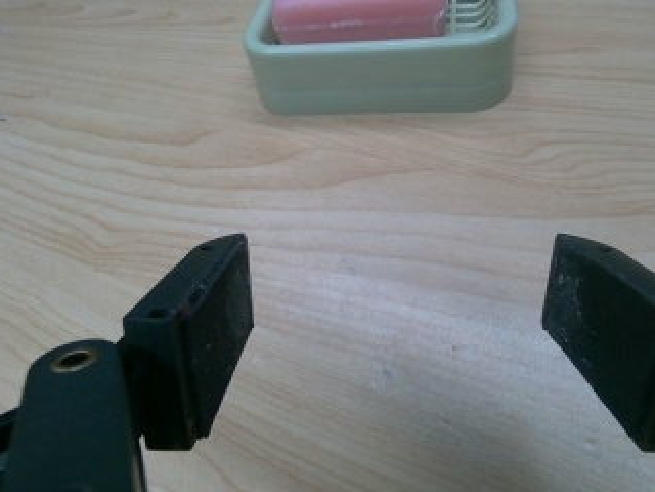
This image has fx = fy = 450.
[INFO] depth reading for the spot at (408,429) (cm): 12.8
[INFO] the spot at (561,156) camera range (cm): 17.1
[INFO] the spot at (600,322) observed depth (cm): 7.8
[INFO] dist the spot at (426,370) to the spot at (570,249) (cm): 6.6
